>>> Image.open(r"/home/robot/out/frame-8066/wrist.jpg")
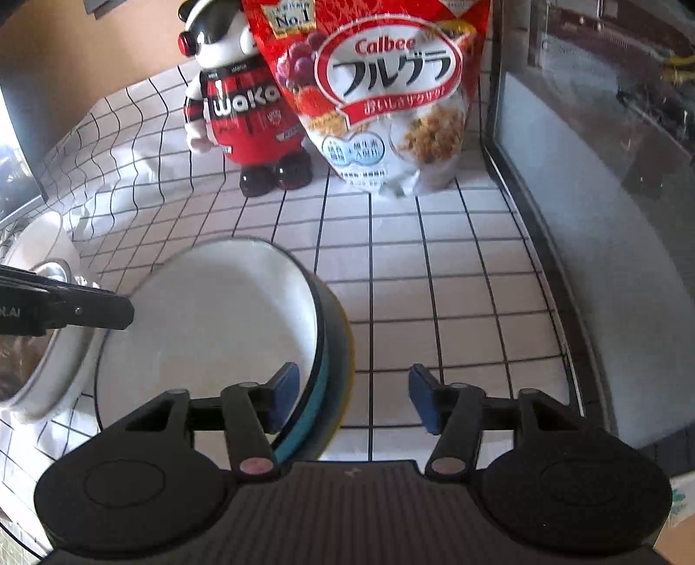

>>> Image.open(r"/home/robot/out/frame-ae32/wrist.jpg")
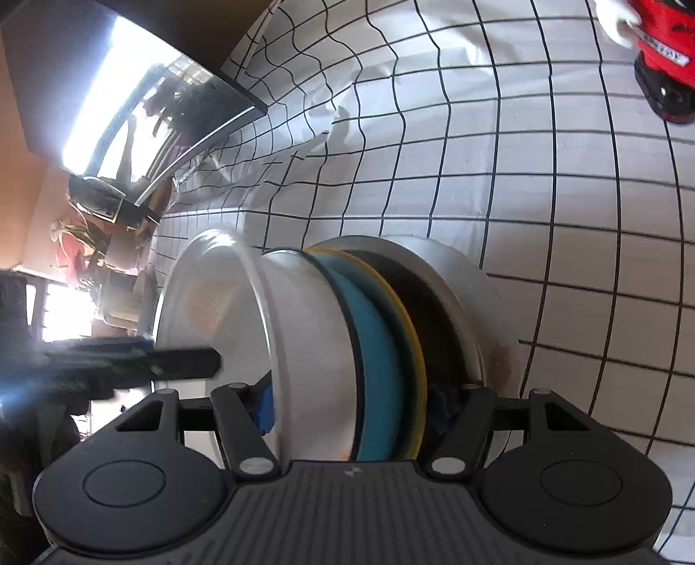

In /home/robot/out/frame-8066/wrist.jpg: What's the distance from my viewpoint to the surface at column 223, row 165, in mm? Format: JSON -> {"value_mm": 390}
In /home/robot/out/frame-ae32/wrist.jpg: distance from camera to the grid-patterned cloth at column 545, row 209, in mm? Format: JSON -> {"value_mm": 185}
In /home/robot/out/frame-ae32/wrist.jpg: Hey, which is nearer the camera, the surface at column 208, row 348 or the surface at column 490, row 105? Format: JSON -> {"value": "surface at column 208, row 348"}
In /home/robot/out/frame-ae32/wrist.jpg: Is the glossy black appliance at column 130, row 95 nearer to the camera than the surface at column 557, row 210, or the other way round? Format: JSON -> {"value": "surface at column 557, row 210"}
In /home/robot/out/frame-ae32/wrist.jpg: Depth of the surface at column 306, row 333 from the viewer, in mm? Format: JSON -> {"value_mm": 85}
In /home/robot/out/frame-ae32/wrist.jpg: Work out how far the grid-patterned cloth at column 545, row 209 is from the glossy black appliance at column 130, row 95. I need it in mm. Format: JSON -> {"value_mm": 460}
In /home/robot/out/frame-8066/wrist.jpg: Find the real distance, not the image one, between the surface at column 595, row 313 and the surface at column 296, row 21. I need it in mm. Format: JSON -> {"value_mm": 309}
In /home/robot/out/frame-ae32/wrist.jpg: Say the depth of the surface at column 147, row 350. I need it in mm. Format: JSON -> {"value_mm": 154}
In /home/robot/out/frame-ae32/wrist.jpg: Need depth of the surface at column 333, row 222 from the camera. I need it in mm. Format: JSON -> {"value_mm": 319}
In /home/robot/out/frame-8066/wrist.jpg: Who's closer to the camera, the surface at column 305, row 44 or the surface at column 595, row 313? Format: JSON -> {"value": "surface at column 595, row 313"}
